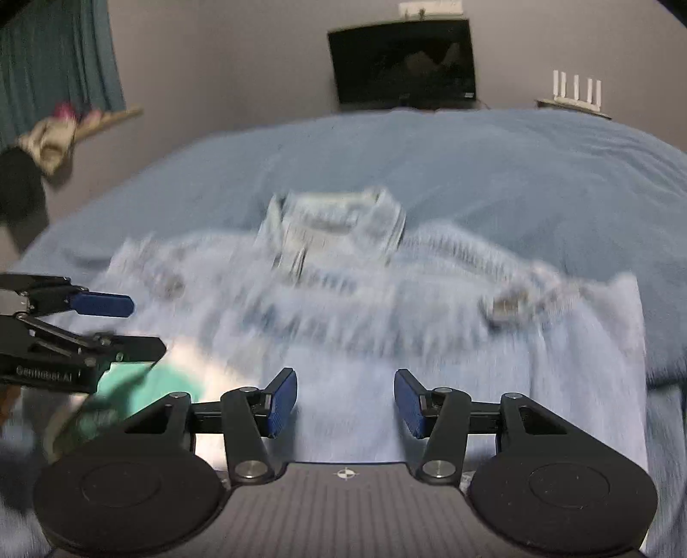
shallower of the surface at (316, 383) and the surface at (198, 86): the surface at (316, 383)
the surface at (331, 331) observed depth: 8.2 inches
the surface at (460, 53) distance to camera: 53.0 inches
farther of the surface at (272, 396) and the surface at (213, 176): the surface at (213, 176)
the surface at (229, 452) distance to camera: 2.4 inches
the surface at (198, 86) distance from the surface at (331, 331): 110.1 inches
distance the surface at (460, 53) to the surface at (316, 383): 77.4 inches
